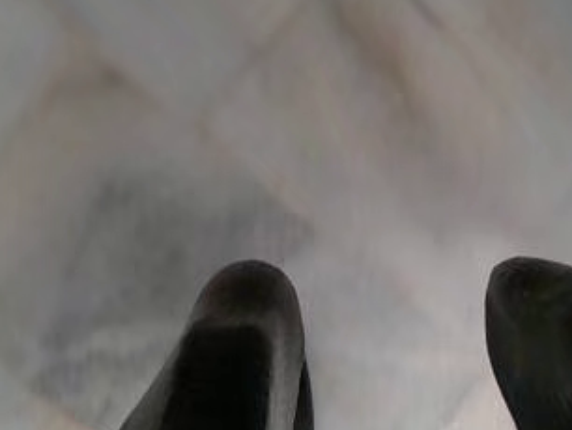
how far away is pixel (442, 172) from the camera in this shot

64.0 centimeters

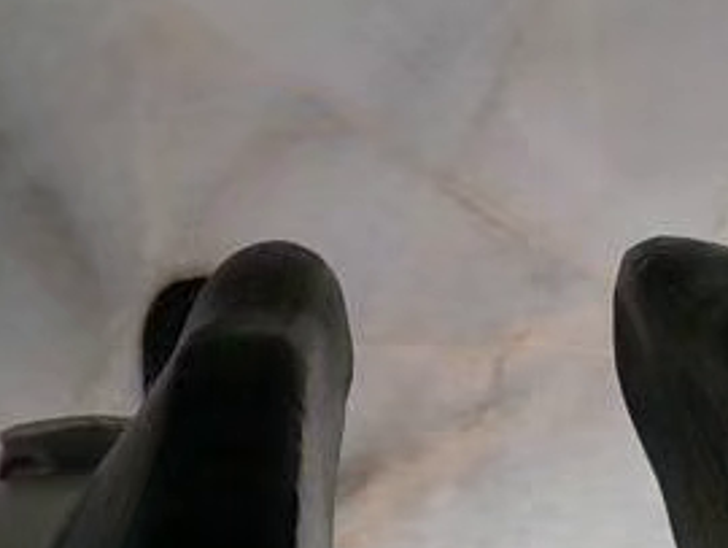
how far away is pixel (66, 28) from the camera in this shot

63.7 centimeters

